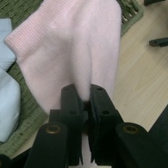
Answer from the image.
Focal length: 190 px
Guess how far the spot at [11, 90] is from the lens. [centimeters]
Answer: 25.6 cm
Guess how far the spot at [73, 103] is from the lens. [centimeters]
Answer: 8.8 cm
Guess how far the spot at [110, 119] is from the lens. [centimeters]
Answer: 8.0 cm
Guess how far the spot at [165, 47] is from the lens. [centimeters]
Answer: 40.9 cm
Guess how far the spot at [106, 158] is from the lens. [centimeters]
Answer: 8.4 cm
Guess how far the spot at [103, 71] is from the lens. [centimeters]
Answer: 14.8 cm
